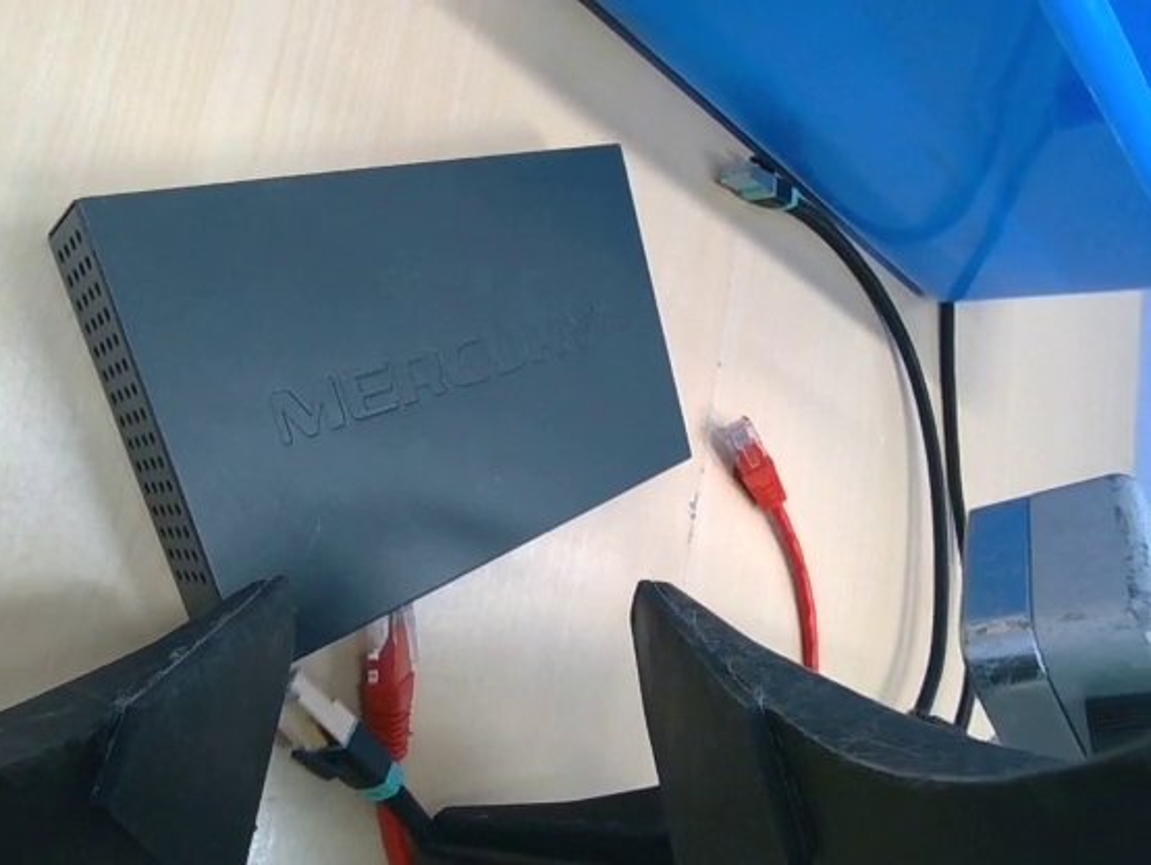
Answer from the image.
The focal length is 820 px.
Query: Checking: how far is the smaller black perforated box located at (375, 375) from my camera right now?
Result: 18.5 centimeters
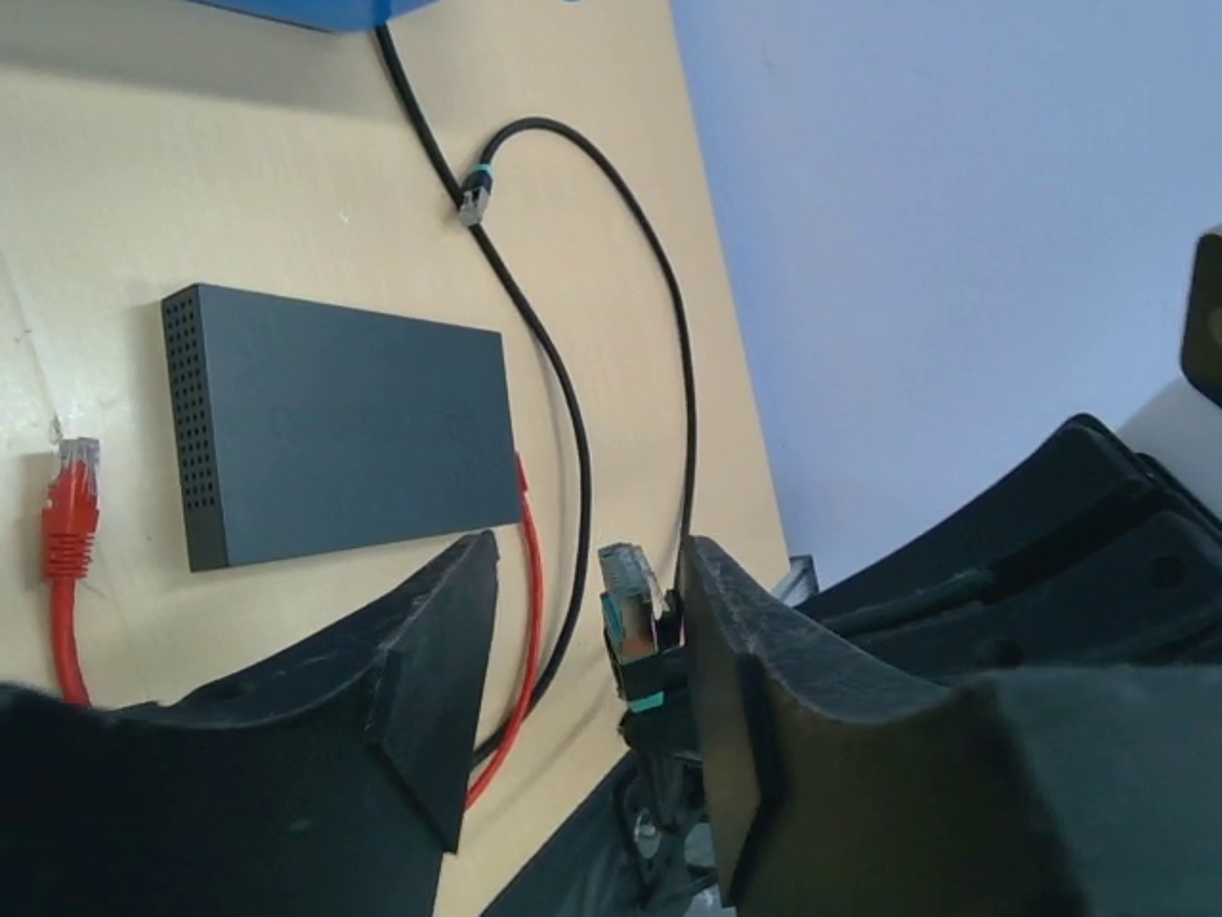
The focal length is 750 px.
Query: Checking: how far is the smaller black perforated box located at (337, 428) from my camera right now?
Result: 29.5 centimeters
